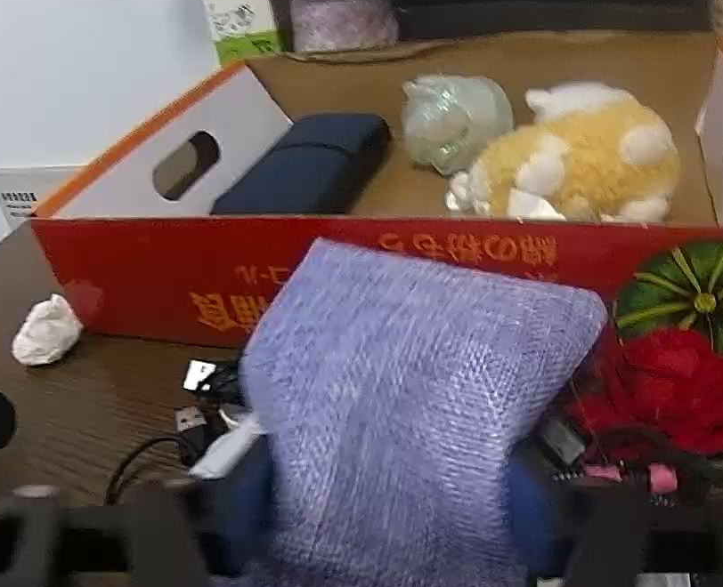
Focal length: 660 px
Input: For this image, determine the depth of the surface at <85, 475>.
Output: 246mm
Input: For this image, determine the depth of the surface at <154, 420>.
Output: 265mm
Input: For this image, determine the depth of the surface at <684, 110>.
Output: 367mm
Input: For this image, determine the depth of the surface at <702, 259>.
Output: 186mm
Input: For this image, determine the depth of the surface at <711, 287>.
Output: 191mm
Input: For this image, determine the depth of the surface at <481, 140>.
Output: 362mm
